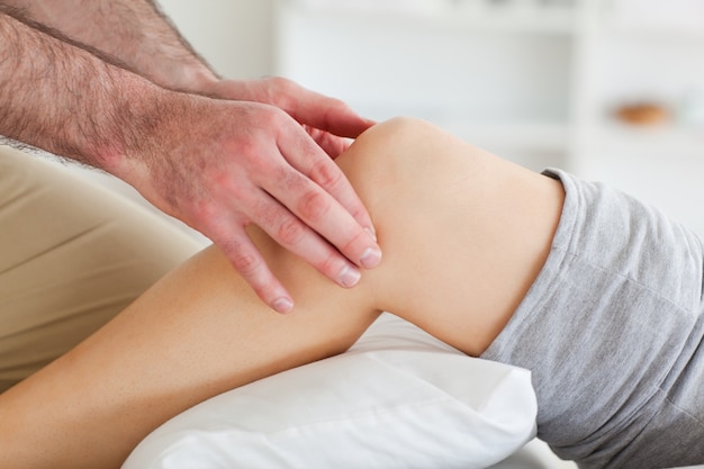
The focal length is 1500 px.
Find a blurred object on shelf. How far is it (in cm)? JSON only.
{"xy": [642, 114], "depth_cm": 433.1}
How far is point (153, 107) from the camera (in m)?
1.99
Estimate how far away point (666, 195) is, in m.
4.54
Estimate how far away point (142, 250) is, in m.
2.22
